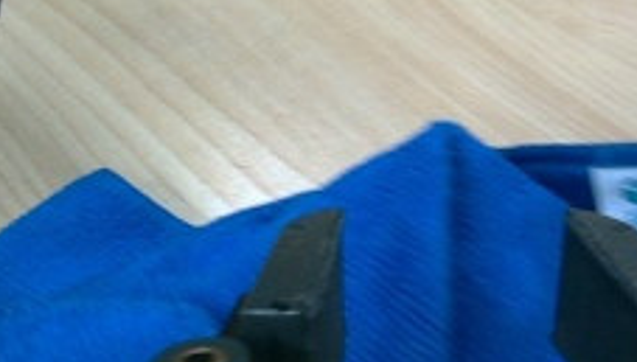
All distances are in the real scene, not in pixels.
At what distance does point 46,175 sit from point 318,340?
16.3cm

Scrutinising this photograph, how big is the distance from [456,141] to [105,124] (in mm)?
129

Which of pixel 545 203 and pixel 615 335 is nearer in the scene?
pixel 615 335

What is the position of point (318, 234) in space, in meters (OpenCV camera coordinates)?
(0.000, 0.008, 0.091)

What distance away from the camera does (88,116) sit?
0.221 m

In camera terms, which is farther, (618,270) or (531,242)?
(531,242)

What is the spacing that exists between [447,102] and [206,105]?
81 mm

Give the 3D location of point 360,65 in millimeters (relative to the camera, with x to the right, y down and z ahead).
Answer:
(15, -39, 213)

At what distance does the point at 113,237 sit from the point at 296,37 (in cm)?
9.7

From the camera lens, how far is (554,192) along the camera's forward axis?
14.8 centimetres

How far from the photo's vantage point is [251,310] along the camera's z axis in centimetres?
7.1

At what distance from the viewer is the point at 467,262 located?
0.443 ft

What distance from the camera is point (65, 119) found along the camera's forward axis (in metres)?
0.223

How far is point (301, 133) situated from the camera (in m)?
0.200

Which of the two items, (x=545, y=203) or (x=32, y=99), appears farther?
(x=32, y=99)

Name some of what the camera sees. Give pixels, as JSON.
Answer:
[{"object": "cloth", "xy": [60, 304]}]

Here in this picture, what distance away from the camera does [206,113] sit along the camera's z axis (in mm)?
212

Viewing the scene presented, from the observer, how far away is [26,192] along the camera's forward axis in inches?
8.13
